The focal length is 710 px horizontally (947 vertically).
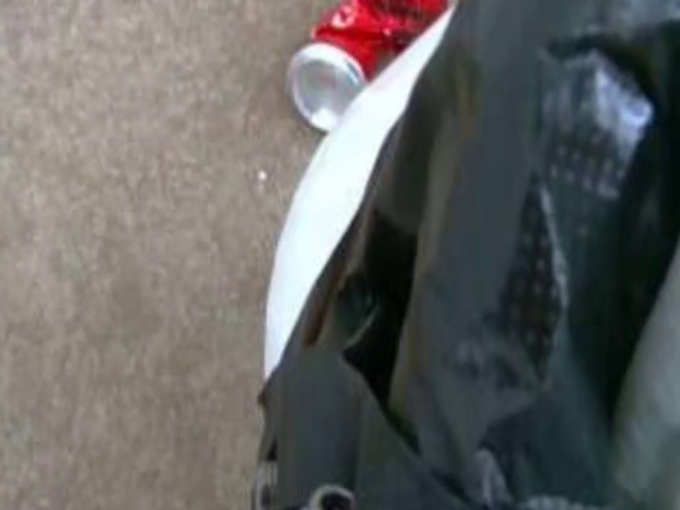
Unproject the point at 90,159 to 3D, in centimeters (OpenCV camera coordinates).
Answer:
(-15.5, -4.4, 44.0)

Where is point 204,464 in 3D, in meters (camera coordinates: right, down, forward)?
(-0.078, 0.090, 0.398)

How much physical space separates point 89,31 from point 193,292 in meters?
0.15

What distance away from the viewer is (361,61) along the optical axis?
1.490 ft

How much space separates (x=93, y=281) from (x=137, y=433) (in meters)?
0.07

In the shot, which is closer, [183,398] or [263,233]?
[183,398]

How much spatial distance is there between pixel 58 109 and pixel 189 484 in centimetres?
19.7

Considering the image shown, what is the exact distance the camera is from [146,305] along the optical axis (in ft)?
1.37

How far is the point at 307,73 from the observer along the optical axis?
0.45 metres

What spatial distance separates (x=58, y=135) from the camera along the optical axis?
440mm

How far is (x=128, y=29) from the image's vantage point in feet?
1.56

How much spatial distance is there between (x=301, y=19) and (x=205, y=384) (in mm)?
210

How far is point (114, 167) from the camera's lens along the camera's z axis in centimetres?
44.2

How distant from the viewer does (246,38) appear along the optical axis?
0.49 meters

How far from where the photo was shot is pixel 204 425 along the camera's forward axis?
1.328ft

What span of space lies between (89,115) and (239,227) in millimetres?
109

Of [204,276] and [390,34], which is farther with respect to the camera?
[390,34]

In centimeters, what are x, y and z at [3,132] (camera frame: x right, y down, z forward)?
(-20.7, -5.6, 43.3)

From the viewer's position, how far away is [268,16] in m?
0.50

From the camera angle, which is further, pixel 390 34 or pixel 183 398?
pixel 390 34

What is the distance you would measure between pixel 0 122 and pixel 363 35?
9.08 inches
